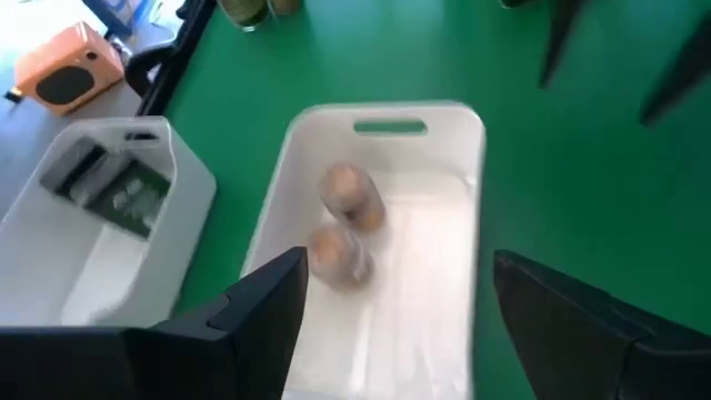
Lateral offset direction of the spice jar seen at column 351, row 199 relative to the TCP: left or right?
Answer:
Left.
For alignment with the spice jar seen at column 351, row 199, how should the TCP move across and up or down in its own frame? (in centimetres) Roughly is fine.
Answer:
Move 2 centimetres left and 3 centimetres down.
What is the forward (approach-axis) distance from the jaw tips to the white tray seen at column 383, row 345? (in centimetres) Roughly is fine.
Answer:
11 centimetres.
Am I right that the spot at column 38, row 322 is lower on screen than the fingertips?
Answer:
Yes.
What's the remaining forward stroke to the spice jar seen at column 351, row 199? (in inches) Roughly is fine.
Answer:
6 inches.
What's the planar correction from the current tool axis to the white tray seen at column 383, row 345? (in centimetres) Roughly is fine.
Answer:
1 centimetre to the right, then 13 centimetres down.
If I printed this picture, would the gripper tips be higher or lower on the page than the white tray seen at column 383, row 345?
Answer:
In the picture, the gripper tips appear higher than the white tray seen at column 383, row 345.
